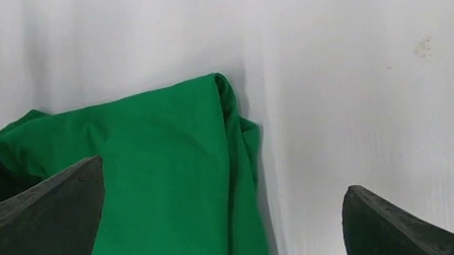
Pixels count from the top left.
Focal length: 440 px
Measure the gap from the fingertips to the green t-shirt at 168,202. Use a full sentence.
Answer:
The distance separating the green t-shirt at 168,202 from the fingertips is 15.6 cm.
